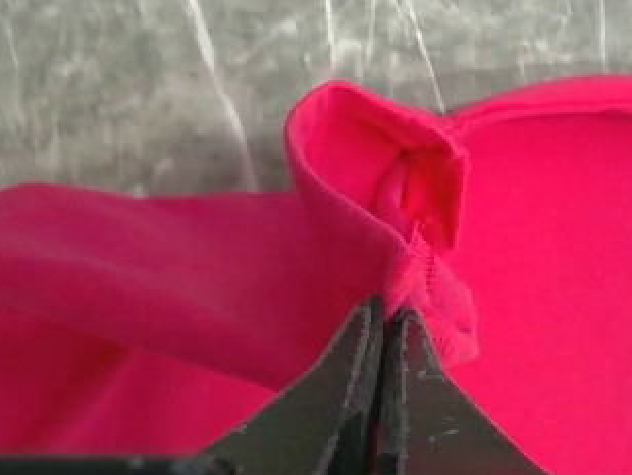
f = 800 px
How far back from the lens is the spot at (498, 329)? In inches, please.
Roughly 15.4 inches
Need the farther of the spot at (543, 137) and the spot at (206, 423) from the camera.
The spot at (543, 137)
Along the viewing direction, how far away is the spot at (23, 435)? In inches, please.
Roughly 10.4 inches
